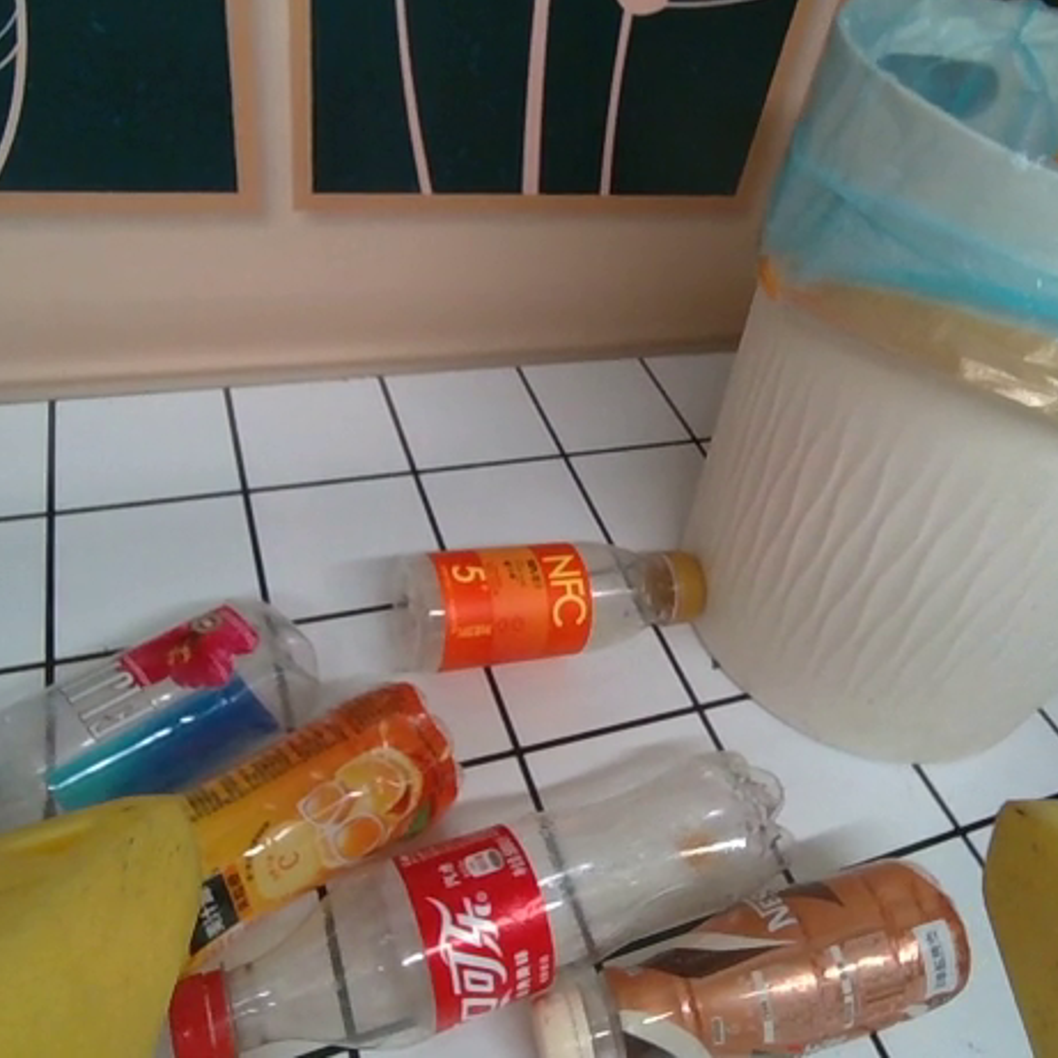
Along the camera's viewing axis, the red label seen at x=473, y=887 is 0.32 m out.
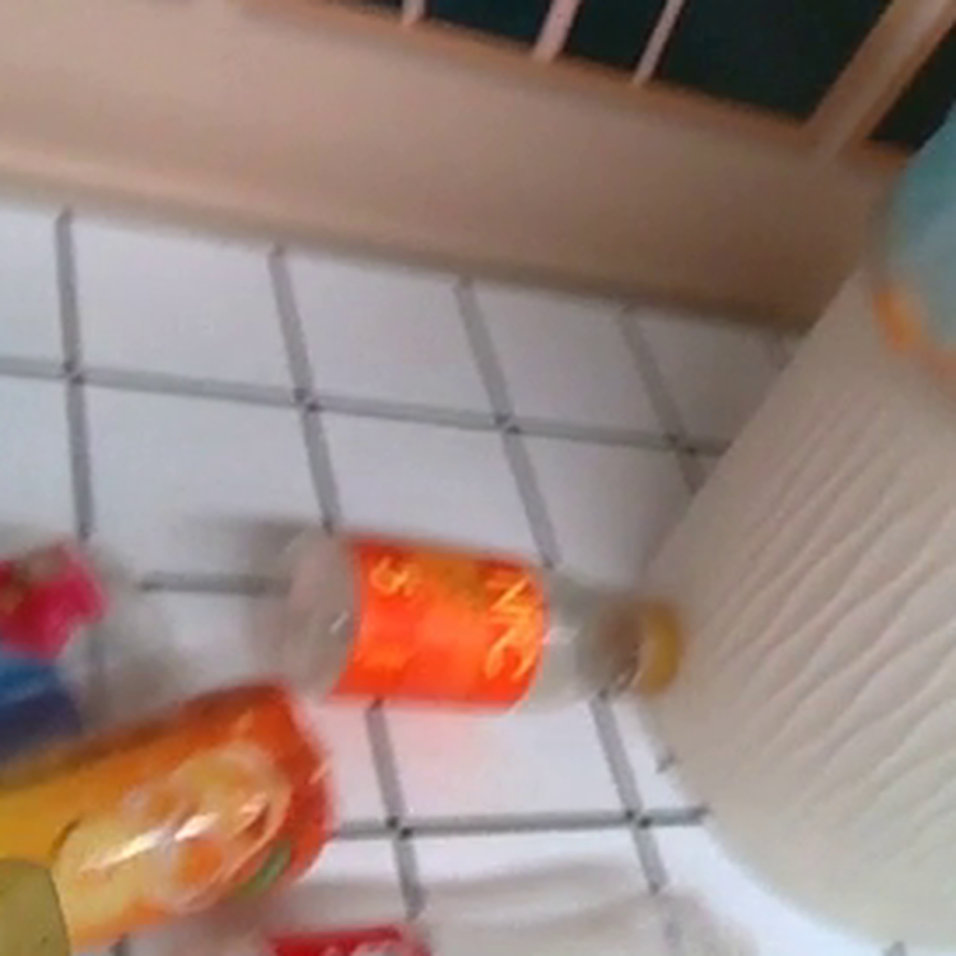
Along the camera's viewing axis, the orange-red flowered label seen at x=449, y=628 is 0.48 m out.
